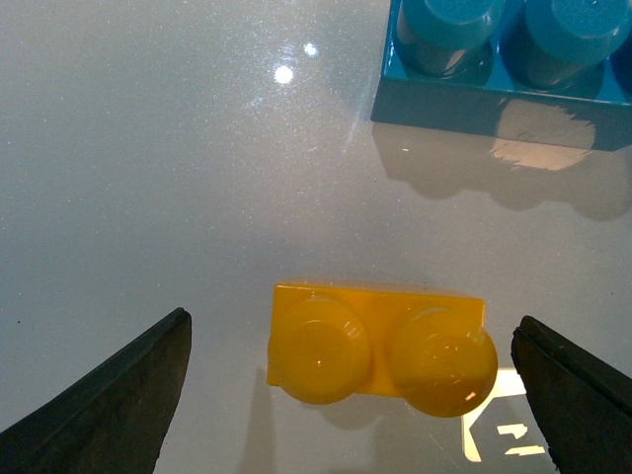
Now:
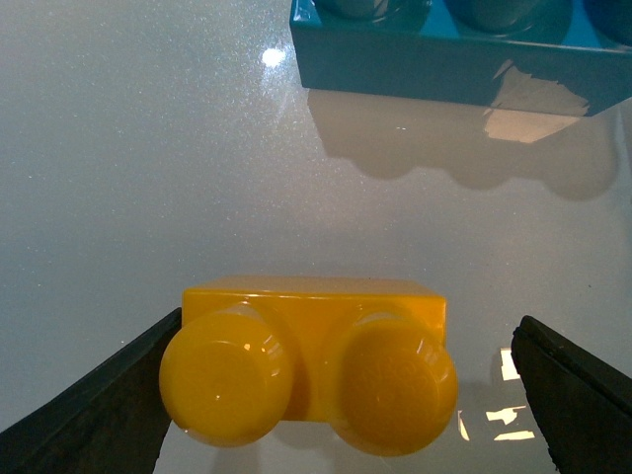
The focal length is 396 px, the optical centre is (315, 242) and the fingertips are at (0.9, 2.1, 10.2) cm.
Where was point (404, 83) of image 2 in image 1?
[460, 121]
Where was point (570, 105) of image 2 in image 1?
[596, 142]
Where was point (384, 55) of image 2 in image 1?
[449, 101]
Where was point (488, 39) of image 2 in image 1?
[536, 93]
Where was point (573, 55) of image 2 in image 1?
[604, 107]
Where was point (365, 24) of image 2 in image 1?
[440, 79]
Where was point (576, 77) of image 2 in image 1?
[605, 123]
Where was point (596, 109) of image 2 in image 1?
[618, 146]
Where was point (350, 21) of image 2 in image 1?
[428, 76]
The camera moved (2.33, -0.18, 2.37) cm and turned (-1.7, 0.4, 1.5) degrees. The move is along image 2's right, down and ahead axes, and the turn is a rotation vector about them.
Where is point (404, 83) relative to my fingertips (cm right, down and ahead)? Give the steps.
Match in image 1: (460, 121)
Lens distortion: small
With the camera's turn undone = (460, 121) rotated by (1.7, -0.4, -1.5) degrees = (455, 105)
Shift in x = 455 - 404 = 51 px
Pixels from centre = 455 - 315 = 140 px
Depth = (focal length * move right - pixels from centre * move ahead) / shift = (396 * 2.33 - 140 * 2.37) / 51 = (922.68 - 331.8) / 51 = 590.88 / 51 = 11.6 cm
Right of the camera = (x - centre x) * depth / focal length = (404 - 315) * 11.6 / 396 = 2.6 cm
Down from the camera = (y - centre y) * depth / focal length = (83 - 242) * 11.6 / 396 = -4.7 cm
From the fingertips = (right, down, depth) - fingertips = (2.6, -4.7, 11.6) - (0.9, 2.1, 10.2) = (1.7, -6.8, 1.4) cm
Between the fingers? no
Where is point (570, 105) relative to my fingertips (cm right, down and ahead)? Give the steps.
Match in image 1: (596, 142)
Lens distortion: small
With the camera's turn undone = (596, 142) rotated by (1.7, -0.4, -1.5) degrees = (591, 123)
Shift in x = 591 - 570 = 21 px
Pixels from centre = 591 - 315 = 276 px
Depth = (focal length * move right - pixels from centre * move ahead) / shift = (396 * 2.33 - 276 * 2.37) / 21 = (922.68 - 654.12) / 21 = 268.56 / 21 = 12.8 cm
Right of the camera: about 8.4 cm
Down from the camera: about -4.5 cm
From the fingertips = (right, down, depth) - fingertips = (8.4, -4.5, 12.8) - (0.9, 2.1, 10.2) = (7.5, -6.6, 2.6) cm
Between the fingers? no
